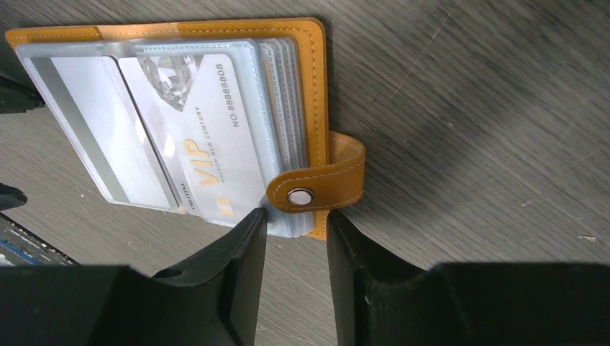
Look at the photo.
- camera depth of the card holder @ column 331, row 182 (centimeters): 10.9
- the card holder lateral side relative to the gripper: right
